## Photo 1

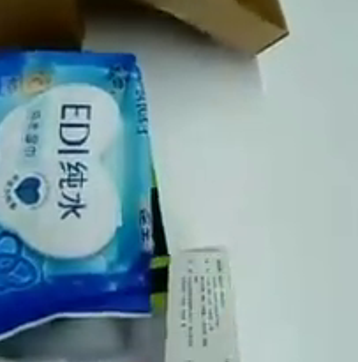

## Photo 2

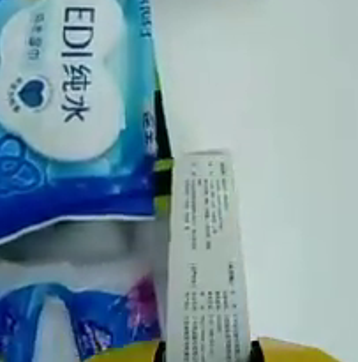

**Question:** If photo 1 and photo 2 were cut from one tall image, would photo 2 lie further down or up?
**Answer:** down

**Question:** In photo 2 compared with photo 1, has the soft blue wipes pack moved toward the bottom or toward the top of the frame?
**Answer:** toward the top

